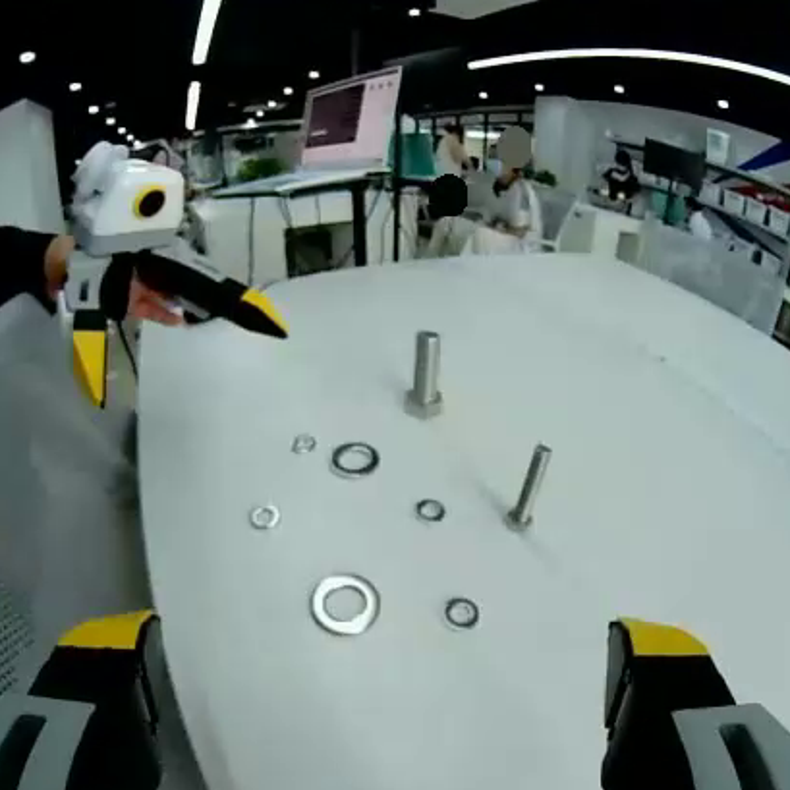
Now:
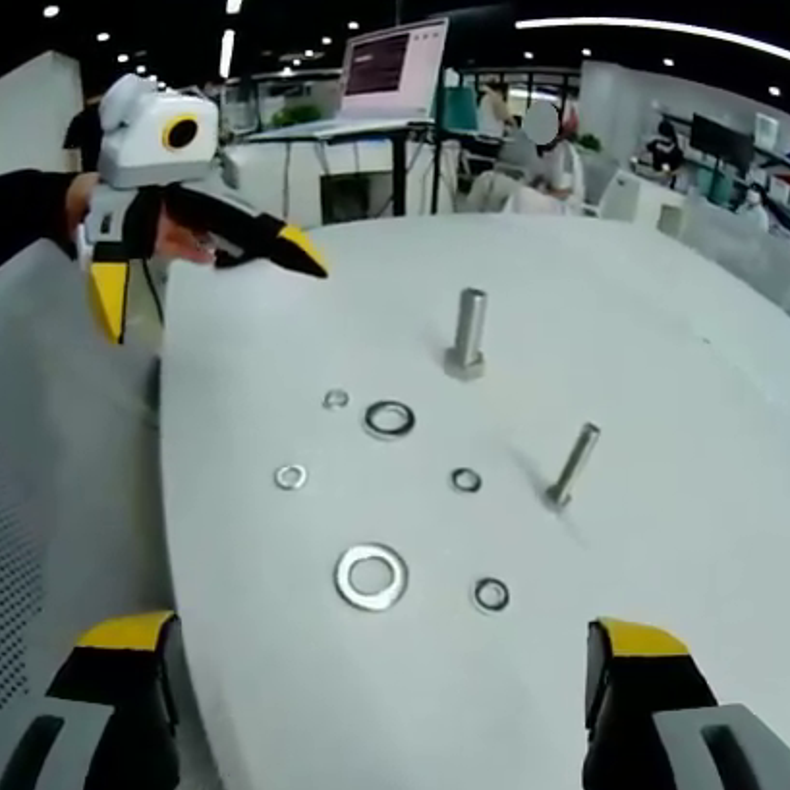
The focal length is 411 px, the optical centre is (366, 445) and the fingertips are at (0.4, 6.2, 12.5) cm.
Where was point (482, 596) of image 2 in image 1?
[452, 615]
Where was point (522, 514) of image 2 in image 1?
[486, 537]
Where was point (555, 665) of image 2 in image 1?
[530, 677]
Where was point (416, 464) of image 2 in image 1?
[381, 498]
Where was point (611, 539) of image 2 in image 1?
[575, 555]
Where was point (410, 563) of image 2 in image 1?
[381, 589]
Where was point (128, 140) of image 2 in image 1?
[102, 208]
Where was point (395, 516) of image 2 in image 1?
[364, 547]
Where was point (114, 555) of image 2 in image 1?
[100, 595]
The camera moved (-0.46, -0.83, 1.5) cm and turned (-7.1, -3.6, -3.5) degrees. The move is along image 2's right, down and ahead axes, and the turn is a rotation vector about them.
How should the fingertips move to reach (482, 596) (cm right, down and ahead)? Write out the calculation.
Match in image 1: (452, 615)
Lens distortion: too large to triangulate
Estimated depth ~ 18.4 cm
Right of the camera ~ 5.6 cm
Down from the camera ~ 7.3 cm
From the fingertips = (right, down, depth) - fingertips = (5.6, 7.3, 18.4) - (0.4, 6.2, 12.5) = (5.2, 1.1, 5.9) cm
Between the fingers? no
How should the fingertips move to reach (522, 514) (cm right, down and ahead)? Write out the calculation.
Match in image 1: (486, 537)
Lens distortion: small
Without the rotation = (486, 537) rotated by (7.1, 3.6, 3.5) degrees = (507, 494)
Disparity in y = 494 - 514 = -20 px
Pixels from centre = 494 - 445 = 49 px
Depth = (focal length * move down - pixels from centre * move ahead) / disparity = (411 * (-0.83) - 49 * 1.5) / (-20) = (-341.13 - 73.5) / (-20) = -414.63 / (-20) = 20.7 cm
Right of the camera ~ 8.4 cm
Down from the camera ~ 3.7 cm
From the fingertips = (right, down, depth) - fingertips = (8.4, 3.7, 20.7) - (0.4, 6.2, 12.5) = (8.0, -2.5, 8.2) cm
Between the fingers? no
